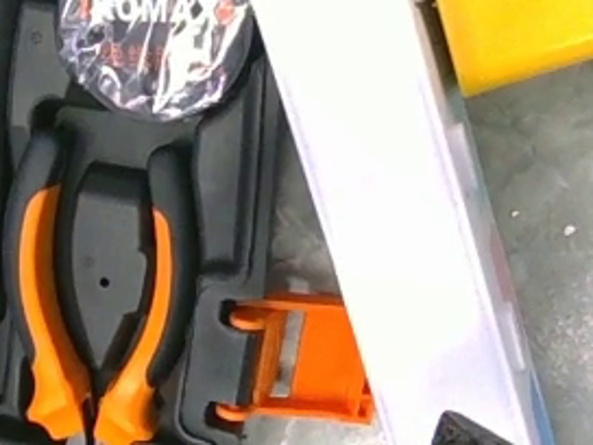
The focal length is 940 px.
Q: Between point [280, 234] and point [550, 9], what's the distance, in metres?
A: 0.108 m.
Q: Next: point [5, 230] or point [550, 9], which is closer to the camera?
A: Point [550, 9].
Q: For the log: distance between point [151, 22] and point [5, 230], in metres?
A: 0.074 m.
Q: camera to point [539, 197] distance pls
Use metres.
A: 0.273 m.
